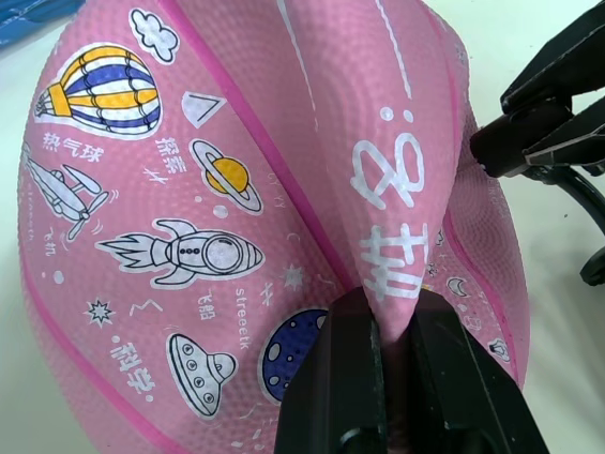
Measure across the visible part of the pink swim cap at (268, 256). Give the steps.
Real size ~ 14.5 cm
Edge pixels: (21, 256), (519, 256)
Apparent size = 519 - 21 = 498 px
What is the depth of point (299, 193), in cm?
10.0
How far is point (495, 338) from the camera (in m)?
0.117
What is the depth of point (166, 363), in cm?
8.7
